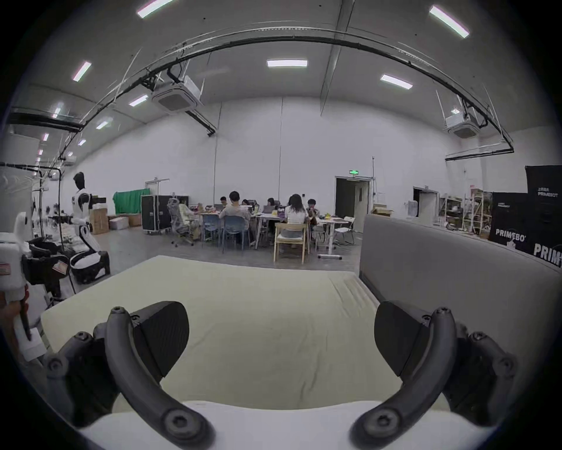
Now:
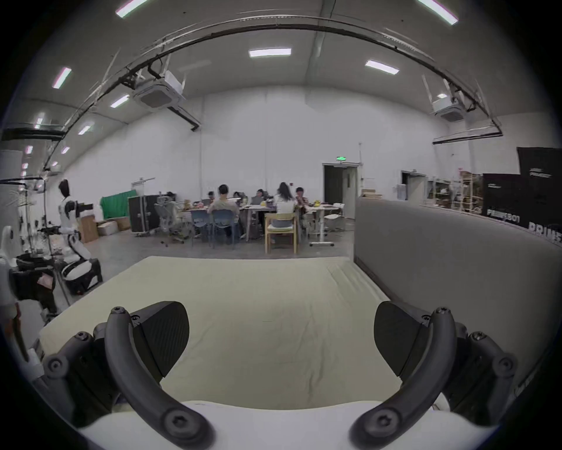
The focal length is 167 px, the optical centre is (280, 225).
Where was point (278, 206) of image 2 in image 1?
[289, 216]
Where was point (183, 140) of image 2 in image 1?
[199, 144]
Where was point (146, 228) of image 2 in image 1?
[157, 227]
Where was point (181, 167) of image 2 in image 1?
[195, 170]
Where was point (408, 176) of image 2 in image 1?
[420, 192]
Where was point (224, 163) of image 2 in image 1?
[238, 170]
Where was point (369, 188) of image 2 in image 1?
[381, 203]
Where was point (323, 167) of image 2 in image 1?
[335, 180]
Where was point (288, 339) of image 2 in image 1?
[286, 346]
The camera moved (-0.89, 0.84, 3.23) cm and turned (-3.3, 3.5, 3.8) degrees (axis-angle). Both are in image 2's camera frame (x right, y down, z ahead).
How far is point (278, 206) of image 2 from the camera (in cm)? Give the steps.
Match in image 1: (289, 216)
Lens distortion: small
With the camera's turn undone = (289, 216) rotated by (3.3, -3.5, -3.8) degrees = (278, 206)
Shift in x = 278 − 278 = 0 px, too small to triangulate
Estimated depth ≈ 288.8 cm
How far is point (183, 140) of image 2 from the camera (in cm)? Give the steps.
Match in image 1: (199, 144)
Lens distortion: too large to triangulate
Estimated depth ≈ 552.6 cm
